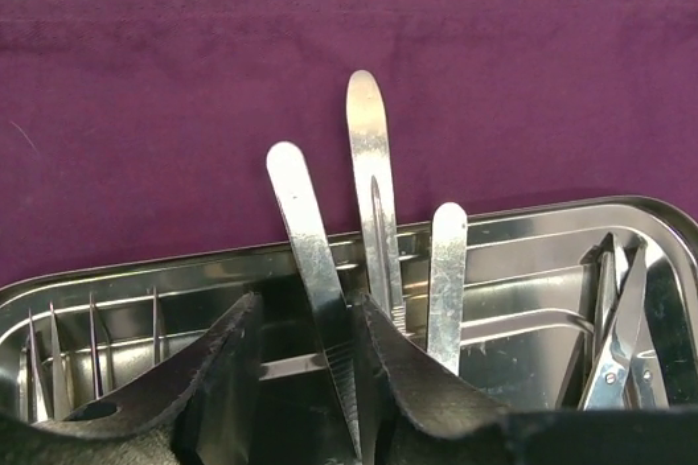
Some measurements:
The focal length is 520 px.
<question>Which side would I find the tray near column 532, row 279 on relative to my fingers, left or right?</question>
<answer>Right.</answer>
<question>How far away is the cloth near column 87, row 130 from the hand's fingertips?</question>
<answer>8.2cm.</answer>
<question>Teleop check — nudging the hand 3.2cm forward, would it still be short of the tray near column 532, row 279? Answer yes or no.</question>
<answer>No.</answer>
